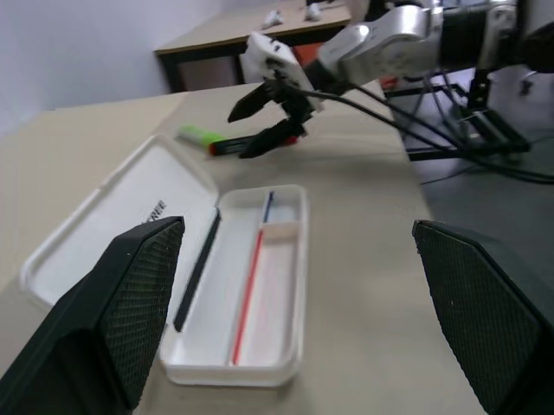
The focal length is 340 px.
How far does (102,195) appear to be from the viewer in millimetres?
222

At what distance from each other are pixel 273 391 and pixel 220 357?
0.042 m

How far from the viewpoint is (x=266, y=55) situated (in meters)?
0.334

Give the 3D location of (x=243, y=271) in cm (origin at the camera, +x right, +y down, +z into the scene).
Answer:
(-2.6, 5.1, 27.7)

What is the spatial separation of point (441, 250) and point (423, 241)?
0.013 meters

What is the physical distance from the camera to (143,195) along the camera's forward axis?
25.4 centimetres

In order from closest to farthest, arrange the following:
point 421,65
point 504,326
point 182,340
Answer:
point 504,326 → point 182,340 → point 421,65

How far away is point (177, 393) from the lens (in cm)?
20.3

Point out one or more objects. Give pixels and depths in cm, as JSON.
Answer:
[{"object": "case", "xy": [279, 341], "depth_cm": 22.0}]

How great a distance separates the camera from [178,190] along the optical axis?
0.291m

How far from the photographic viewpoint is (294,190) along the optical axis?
352 millimetres

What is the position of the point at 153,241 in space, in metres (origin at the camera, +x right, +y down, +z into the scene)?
(-0.029, 0.008, 0.080)

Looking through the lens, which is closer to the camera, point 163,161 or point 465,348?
point 465,348

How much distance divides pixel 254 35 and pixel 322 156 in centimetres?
15.3

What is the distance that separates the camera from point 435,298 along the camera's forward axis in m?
0.092

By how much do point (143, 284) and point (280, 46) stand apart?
1.085ft

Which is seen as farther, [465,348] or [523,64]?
[523,64]

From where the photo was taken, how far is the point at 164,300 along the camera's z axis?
0.086 meters
